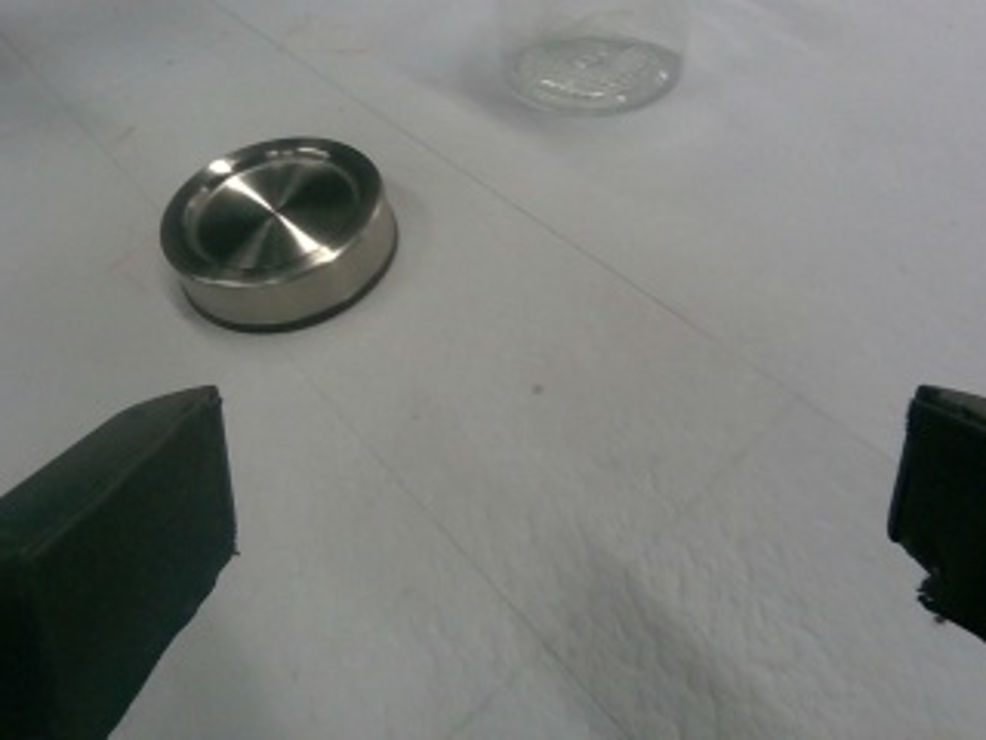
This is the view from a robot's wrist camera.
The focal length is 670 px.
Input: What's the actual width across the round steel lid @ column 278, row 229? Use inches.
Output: roughly 2.7 in
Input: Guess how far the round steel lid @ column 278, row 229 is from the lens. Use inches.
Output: roughly 8.2 in
